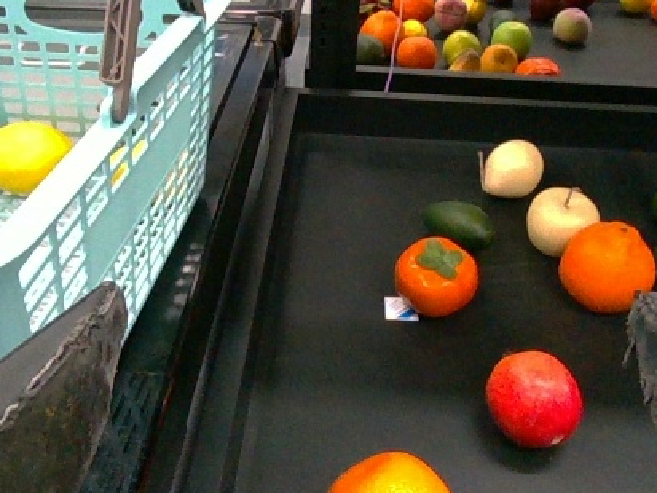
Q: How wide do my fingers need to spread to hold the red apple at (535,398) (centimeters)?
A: approximately 7.7 cm
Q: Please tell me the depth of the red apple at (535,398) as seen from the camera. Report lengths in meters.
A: approximately 0.524 m
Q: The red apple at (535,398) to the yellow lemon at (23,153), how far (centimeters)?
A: approximately 47.2 cm
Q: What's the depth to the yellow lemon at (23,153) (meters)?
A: approximately 0.529 m
